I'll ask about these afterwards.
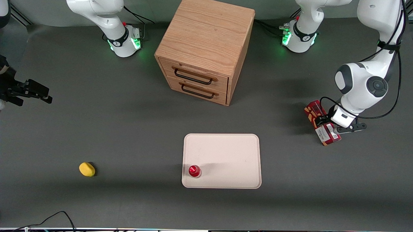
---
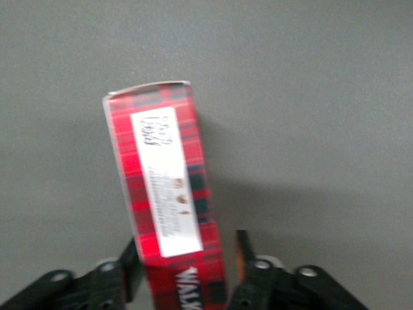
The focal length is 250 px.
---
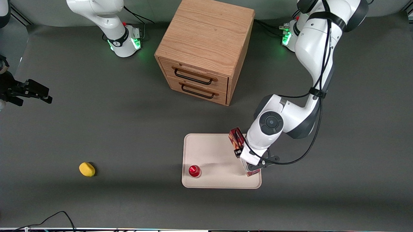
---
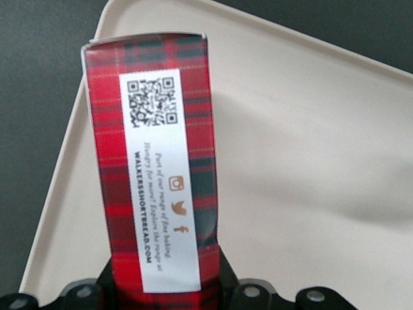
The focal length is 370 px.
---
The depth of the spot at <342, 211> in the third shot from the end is 0.229 meters.
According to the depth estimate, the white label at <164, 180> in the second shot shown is 0.123 meters from the camera.
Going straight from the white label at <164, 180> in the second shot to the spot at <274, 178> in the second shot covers 0.129 meters.
